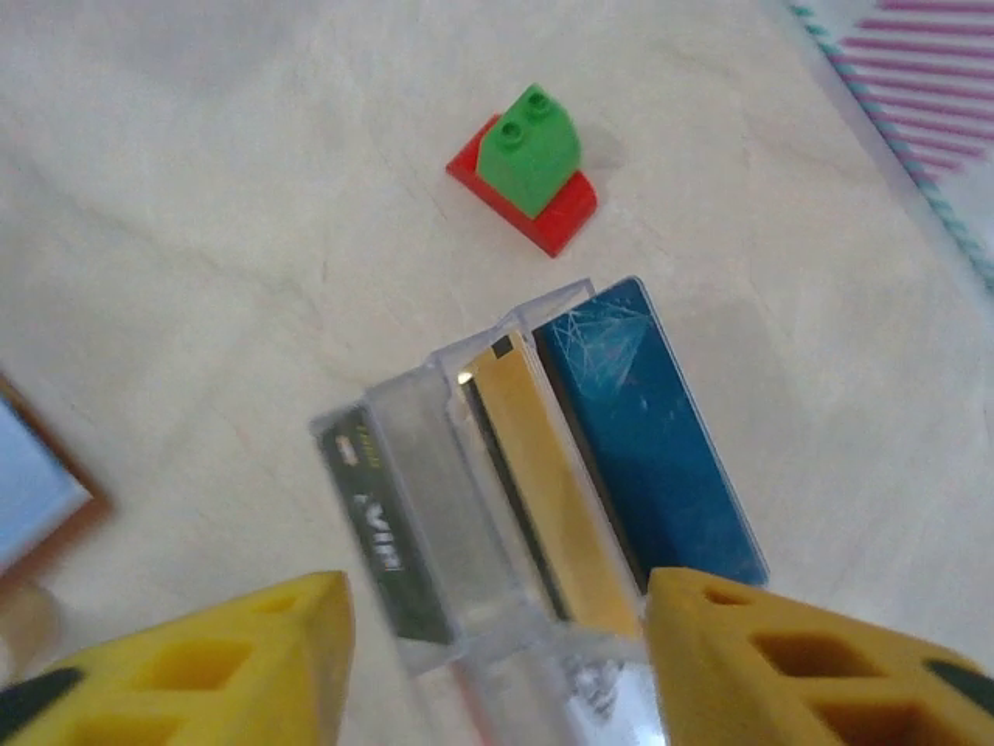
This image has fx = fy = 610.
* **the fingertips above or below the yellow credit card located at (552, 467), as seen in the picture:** Below
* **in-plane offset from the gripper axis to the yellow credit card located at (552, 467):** Right: 0.6 inches / down: 1.1 inches
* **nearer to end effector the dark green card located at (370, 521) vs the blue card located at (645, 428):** The blue card
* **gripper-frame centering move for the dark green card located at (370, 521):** Left: 1.8 inches / down: 3.0 inches
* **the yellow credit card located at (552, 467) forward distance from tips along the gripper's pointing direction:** 3.0 inches
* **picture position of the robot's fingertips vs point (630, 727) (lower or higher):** Higher
